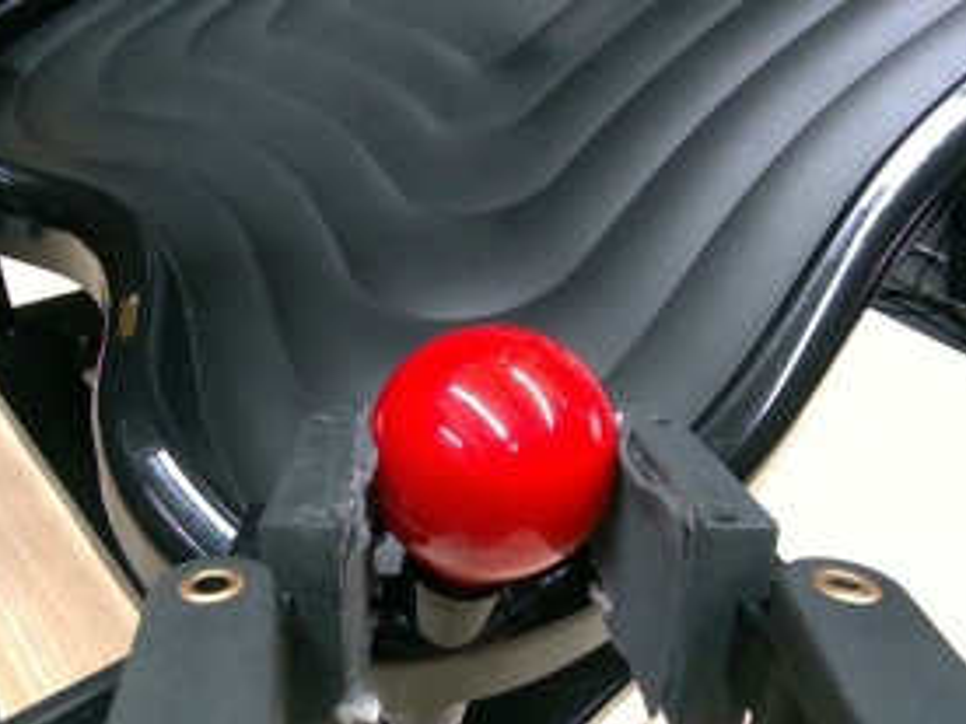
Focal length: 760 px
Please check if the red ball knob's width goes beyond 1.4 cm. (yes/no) yes
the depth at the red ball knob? 8.1 cm
